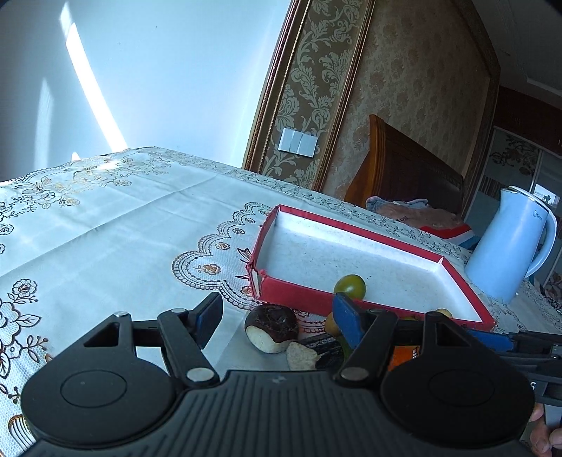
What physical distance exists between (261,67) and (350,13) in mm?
521

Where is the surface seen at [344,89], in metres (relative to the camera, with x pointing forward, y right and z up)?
(0.993, 0.291, 0.626)

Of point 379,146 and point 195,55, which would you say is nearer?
point 195,55

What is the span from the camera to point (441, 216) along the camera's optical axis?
149.7cm

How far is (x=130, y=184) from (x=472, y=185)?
11.226ft

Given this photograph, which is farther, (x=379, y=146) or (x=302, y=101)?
(x=379, y=146)

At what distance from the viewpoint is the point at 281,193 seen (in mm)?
583

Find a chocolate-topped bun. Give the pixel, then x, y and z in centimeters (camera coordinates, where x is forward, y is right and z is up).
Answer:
(271, 328), at (18.3, -0.4, -6.9)

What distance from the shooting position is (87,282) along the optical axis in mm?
183

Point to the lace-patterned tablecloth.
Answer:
(105, 225)

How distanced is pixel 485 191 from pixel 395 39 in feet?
9.11

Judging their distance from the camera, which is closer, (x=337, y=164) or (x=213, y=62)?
(x=213, y=62)

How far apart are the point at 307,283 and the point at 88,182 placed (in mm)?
392

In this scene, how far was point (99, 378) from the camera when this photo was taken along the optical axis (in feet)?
0.16

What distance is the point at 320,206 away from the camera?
23.33 inches

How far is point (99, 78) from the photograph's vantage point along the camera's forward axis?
0.58m

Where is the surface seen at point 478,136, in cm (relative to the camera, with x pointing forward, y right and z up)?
(206.6, 216.3, 104.0)

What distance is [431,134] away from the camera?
159.4cm

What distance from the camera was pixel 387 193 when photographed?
1.33 meters
